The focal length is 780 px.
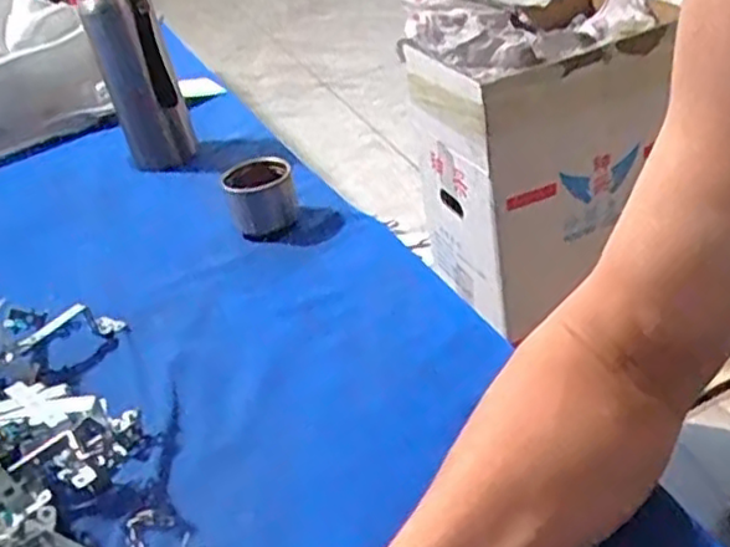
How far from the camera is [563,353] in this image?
402mm

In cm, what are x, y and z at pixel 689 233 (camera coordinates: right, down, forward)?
(14.6, -1.8, 34.9)

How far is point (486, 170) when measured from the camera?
1.145m

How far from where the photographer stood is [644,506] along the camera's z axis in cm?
39.8

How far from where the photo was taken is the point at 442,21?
1295 millimetres

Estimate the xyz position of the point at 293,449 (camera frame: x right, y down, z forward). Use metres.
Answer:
(-0.046, 0.112, 0.496)

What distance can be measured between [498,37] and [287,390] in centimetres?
92.7

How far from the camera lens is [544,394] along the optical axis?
0.391 metres

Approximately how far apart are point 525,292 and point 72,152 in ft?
2.306

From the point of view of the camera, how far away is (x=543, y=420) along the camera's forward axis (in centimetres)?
38.0

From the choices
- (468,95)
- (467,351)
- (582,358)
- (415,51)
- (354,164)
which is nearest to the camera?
(582,358)

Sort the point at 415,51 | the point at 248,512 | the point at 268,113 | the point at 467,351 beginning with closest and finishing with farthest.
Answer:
the point at 248,512 → the point at 467,351 → the point at 415,51 → the point at 268,113

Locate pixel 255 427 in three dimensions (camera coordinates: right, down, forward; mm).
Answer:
(-72, 101, 511)

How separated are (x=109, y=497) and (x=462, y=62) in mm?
1014

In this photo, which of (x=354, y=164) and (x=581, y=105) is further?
(x=354, y=164)

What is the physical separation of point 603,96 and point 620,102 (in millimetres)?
31

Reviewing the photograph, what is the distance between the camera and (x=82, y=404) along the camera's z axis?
1.649ft

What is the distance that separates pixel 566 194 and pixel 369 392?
75.6cm

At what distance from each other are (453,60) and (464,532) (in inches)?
41.89

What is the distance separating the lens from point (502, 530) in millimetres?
352

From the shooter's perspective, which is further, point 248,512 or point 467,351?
point 467,351

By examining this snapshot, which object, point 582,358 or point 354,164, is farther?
point 354,164

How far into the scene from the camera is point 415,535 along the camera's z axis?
34.3 centimetres
